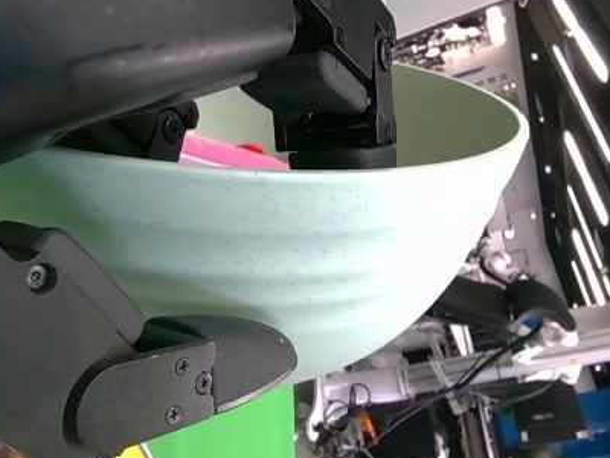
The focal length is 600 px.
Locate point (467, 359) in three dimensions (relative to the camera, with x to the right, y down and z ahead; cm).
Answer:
(72.2, 57.9, 266.2)

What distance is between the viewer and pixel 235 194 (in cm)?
13.0

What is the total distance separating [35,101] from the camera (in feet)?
0.259

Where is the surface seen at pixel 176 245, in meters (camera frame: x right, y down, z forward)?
(-0.029, 0.004, 0.137)

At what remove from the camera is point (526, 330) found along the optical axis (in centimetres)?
264.3

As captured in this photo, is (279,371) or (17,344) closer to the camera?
(17,344)

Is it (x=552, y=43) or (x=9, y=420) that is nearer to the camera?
(x=9, y=420)

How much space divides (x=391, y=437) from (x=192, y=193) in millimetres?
3114

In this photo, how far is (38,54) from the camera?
0.252ft

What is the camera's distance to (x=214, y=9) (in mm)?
99

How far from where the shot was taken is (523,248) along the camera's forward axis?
19.965 ft

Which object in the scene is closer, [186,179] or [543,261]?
[186,179]

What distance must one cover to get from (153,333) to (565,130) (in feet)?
22.016

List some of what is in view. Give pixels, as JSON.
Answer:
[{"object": "wrist-view bowl", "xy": [314, 260]}]

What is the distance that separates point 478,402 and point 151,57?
315.2cm

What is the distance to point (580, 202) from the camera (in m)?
6.404

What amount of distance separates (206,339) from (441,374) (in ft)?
8.632

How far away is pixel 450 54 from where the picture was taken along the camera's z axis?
6.002 m
